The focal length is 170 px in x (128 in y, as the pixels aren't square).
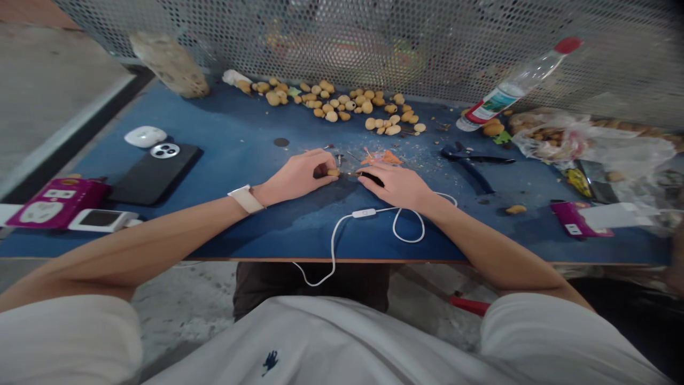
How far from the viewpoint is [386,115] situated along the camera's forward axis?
460 millimetres

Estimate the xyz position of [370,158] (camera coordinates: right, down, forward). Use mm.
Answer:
(72, -108, 375)

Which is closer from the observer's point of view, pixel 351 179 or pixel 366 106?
pixel 351 179

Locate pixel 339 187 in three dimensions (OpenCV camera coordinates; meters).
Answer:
(0.002, -0.018, 0.333)

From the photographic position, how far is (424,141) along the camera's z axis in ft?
1.395

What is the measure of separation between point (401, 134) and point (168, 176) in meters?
0.505

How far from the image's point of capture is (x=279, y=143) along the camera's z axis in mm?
367

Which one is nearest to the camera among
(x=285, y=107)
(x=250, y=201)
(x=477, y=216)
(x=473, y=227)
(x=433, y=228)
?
(x=250, y=201)

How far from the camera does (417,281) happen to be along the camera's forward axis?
3.503ft

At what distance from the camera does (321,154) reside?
0.913 ft

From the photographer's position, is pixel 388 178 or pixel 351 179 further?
pixel 351 179

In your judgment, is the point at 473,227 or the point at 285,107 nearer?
the point at 473,227

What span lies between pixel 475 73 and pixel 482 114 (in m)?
0.147

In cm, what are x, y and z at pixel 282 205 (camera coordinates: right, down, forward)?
(-10.3, 2.6, 30.2)

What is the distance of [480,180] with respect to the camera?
0.393m

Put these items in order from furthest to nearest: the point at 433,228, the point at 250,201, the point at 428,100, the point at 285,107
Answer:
the point at 428,100
the point at 285,107
the point at 433,228
the point at 250,201

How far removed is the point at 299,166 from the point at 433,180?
296 mm

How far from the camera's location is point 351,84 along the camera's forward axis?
18.14 inches

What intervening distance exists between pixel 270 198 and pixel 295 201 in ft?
0.184

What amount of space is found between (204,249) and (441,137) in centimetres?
60.4

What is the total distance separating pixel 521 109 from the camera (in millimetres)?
507

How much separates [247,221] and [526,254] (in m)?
0.444

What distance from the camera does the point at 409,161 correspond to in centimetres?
39.0
